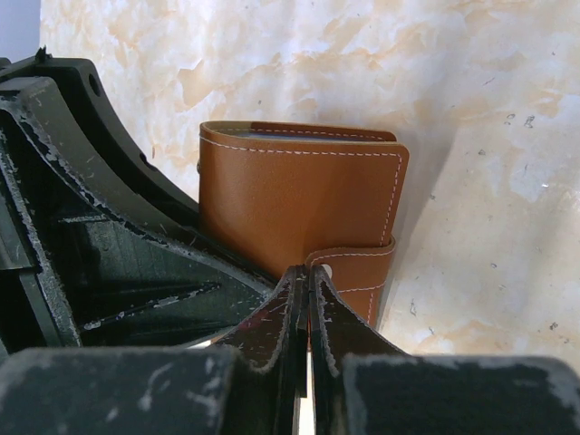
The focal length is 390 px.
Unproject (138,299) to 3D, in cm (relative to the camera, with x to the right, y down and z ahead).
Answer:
(-5.4, 2.9, 14.4)

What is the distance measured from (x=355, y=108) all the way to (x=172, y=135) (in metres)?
0.16

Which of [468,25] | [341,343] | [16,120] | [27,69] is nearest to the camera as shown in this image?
[341,343]

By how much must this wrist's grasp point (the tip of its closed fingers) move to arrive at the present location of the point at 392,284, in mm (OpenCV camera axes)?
(40, 9, 26)

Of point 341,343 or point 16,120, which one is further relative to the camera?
point 16,120

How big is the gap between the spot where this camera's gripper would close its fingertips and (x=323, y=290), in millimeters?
36

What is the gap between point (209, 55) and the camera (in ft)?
0.84

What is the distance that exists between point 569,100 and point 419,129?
0.180ft

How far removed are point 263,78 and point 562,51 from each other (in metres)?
0.15

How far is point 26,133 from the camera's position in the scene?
0.342 ft

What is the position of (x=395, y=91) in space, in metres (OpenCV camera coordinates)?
(0.046, -0.055, 0.169)

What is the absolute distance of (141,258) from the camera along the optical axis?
5.48 inches

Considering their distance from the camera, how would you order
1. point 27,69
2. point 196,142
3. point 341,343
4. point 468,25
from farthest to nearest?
1. point 196,142
2. point 468,25
3. point 27,69
4. point 341,343

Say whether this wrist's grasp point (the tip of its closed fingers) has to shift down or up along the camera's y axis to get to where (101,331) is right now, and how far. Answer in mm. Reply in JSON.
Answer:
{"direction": "down", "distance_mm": 19}

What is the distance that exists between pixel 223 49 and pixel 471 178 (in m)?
0.17

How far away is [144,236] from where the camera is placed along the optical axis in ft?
0.42

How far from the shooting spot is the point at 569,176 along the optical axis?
126 millimetres

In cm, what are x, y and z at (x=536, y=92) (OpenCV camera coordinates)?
(8.7, -4.4, 13.1)

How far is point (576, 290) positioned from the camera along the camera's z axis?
12.6 cm

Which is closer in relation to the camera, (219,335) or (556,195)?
(556,195)

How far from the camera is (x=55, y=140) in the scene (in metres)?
0.11

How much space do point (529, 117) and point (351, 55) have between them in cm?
8.6

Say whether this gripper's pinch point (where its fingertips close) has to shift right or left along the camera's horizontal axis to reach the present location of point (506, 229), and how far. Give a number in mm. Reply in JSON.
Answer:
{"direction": "right", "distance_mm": 74}

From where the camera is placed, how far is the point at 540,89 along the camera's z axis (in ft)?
0.43

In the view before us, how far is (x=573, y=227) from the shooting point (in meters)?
0.13

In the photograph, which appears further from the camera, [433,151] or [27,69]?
[433,151]

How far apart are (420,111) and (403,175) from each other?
40 mm
